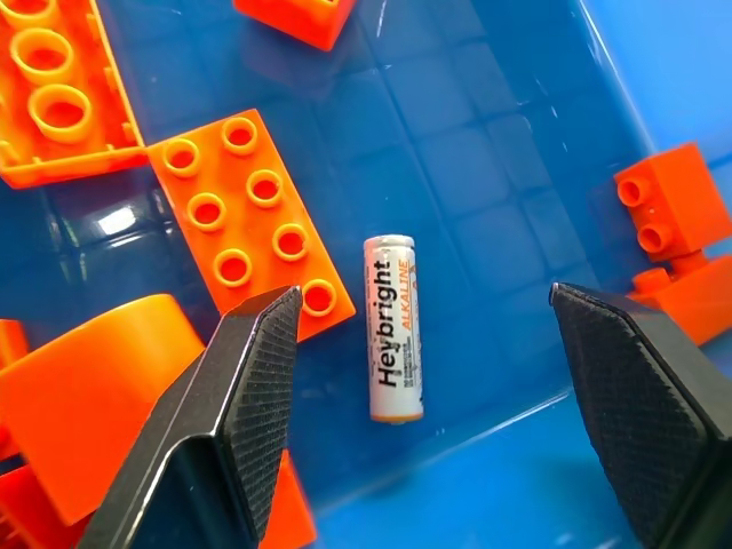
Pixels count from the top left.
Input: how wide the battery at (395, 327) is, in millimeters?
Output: About 14mm.
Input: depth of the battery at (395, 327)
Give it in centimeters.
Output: About 12.0cm.
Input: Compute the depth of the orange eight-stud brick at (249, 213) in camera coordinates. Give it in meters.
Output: About 0.114m.
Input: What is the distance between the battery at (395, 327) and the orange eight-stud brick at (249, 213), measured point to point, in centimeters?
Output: About 4.8cm.
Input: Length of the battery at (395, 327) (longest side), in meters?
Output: About 0.049m.
